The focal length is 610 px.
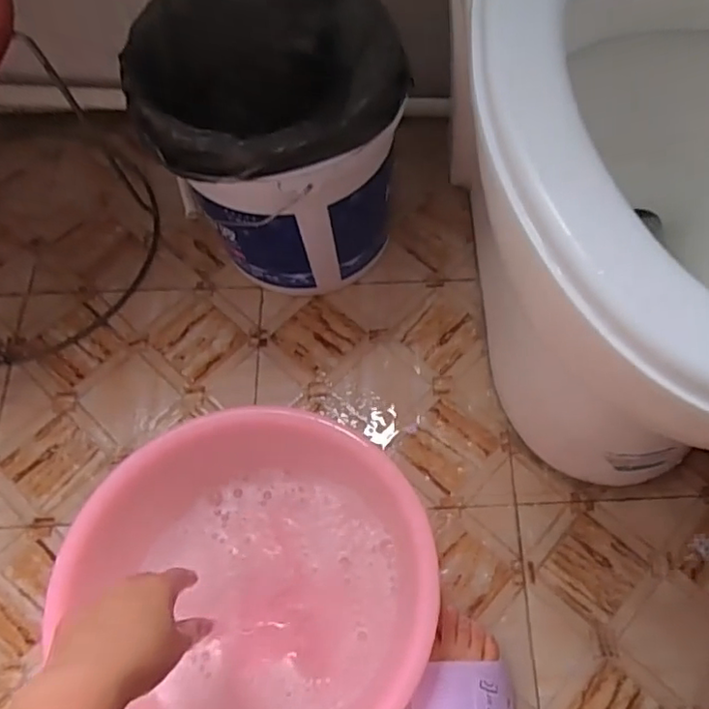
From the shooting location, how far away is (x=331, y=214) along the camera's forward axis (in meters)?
0.667

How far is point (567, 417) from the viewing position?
0.590m

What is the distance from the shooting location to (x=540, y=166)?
350mm

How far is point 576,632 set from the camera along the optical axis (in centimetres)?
59.3

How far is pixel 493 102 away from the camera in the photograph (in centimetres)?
38.1

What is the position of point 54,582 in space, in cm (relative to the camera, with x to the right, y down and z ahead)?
(-26.5, 20.5, 56.3)

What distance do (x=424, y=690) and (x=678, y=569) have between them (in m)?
0.301

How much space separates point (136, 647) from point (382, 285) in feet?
1.739

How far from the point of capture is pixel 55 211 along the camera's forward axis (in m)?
0.862

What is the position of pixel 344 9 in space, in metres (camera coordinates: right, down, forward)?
(-0.006, -0.344, 0.640)

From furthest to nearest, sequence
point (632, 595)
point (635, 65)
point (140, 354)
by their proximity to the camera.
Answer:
1. point (140, 354)
2. point (632, 595)
3. point (635, 65)

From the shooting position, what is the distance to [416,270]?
802mm

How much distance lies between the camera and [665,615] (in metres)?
0.585

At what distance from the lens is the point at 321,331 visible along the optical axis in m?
0.775

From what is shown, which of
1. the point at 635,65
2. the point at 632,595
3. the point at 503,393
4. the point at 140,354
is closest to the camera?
the point at 635,65

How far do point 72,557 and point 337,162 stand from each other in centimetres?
43.3

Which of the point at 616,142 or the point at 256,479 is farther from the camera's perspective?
the point at 256,479

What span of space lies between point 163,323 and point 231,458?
0.731 feet

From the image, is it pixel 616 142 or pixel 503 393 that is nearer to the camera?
pixel 616 142

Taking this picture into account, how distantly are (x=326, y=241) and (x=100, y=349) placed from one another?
0.319 m

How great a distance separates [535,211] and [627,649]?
483 mm

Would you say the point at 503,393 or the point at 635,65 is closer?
the point at 635,65

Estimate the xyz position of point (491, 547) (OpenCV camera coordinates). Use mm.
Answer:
(151, 212, 640)
